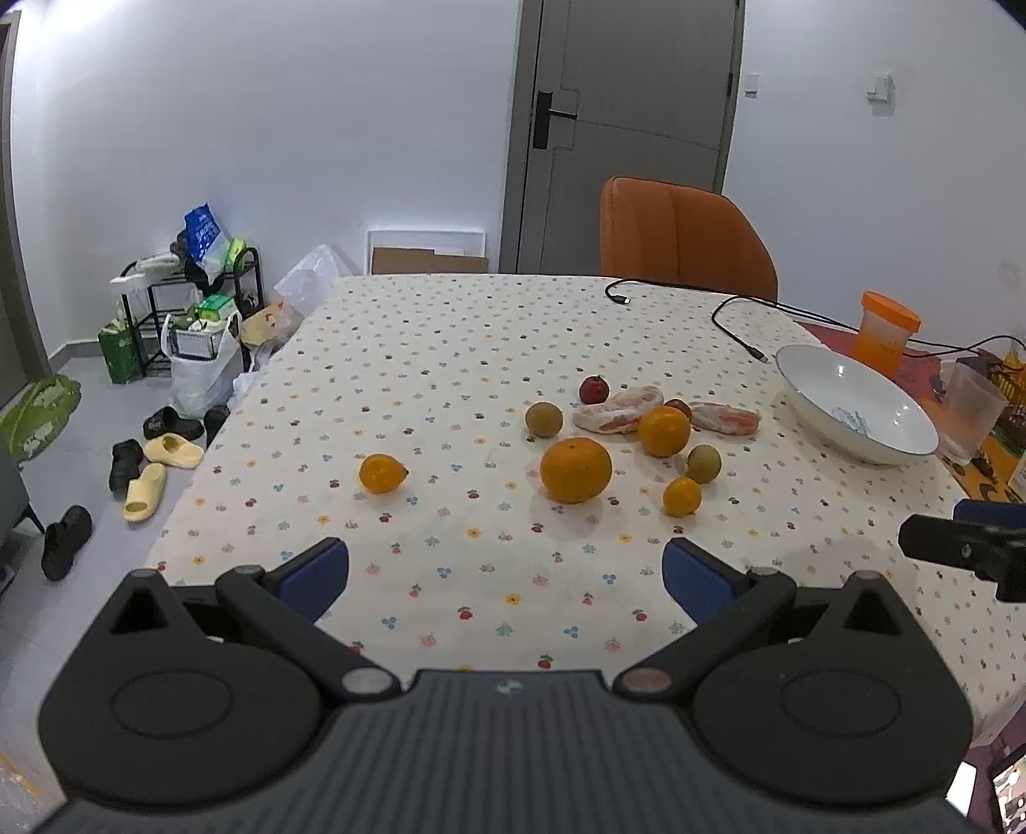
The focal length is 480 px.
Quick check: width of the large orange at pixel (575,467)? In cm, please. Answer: 4.3 centimetres
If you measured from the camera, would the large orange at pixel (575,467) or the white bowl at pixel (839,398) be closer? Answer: the large orange
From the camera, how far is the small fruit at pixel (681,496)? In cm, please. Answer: 28.3 centimetres
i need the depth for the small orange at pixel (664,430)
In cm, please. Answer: 32.5 centimetres
